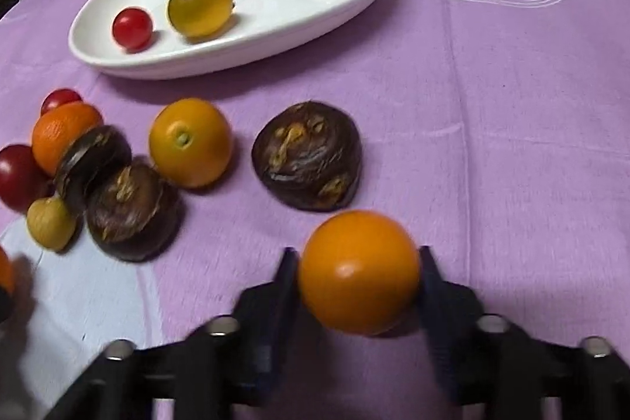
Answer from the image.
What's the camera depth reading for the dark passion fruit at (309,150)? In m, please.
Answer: Around 0.131 meters.
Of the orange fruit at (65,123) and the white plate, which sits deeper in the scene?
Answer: The white plate.
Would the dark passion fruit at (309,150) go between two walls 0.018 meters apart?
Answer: No.
